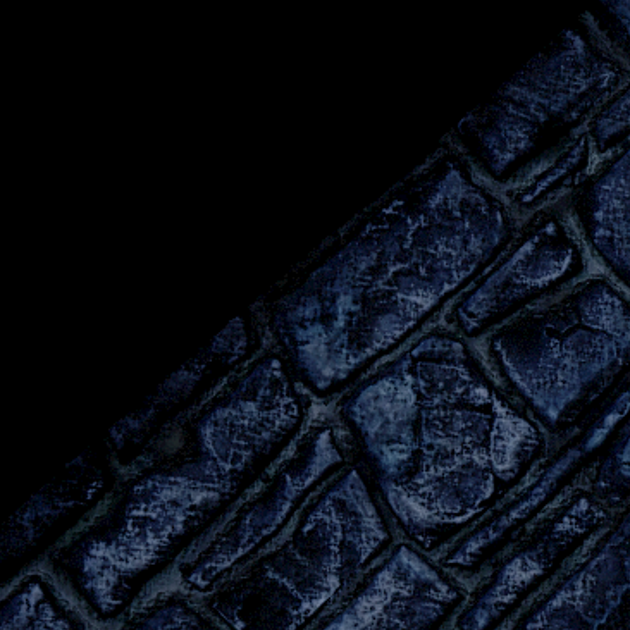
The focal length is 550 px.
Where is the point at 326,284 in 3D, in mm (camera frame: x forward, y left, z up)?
(2654, -64, 122)

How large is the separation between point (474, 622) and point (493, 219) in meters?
1.89

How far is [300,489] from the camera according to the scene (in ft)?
8.00

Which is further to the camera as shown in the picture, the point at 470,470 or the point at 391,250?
the point at 391,250

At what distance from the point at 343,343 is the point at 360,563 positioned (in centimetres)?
101

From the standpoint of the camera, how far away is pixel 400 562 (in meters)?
2.32

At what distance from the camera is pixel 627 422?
2375 millimetres

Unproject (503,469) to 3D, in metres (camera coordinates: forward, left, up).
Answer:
(2.38, -0.87, -0.71)

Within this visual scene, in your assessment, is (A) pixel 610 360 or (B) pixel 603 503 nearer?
(B) pixel 603 503

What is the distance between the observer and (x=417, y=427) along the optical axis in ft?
8.06

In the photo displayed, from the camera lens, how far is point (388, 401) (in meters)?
2.50

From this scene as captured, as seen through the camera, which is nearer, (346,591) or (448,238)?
(346,591)

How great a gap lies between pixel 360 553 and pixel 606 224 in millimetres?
1964

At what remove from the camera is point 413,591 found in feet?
7.48

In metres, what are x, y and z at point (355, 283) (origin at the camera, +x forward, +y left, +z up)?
(2.64, -0.20, 0.13)

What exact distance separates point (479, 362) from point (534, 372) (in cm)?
27

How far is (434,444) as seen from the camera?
243 centimetres

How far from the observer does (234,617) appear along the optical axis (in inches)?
91.7

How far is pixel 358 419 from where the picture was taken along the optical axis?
98.1 inches

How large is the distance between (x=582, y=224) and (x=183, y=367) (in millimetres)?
2011

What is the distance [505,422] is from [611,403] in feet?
1.72
